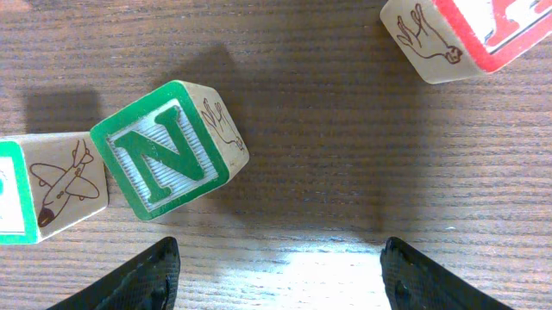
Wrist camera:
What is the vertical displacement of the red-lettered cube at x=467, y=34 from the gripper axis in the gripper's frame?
6.9 centimeters up

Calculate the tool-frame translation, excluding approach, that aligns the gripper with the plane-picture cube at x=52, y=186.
6.6 centimeters to the left, 2.8 centimeters up

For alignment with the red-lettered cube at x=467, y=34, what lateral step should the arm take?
4.4 centimeters to the right

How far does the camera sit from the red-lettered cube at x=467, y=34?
6.3 centimeters

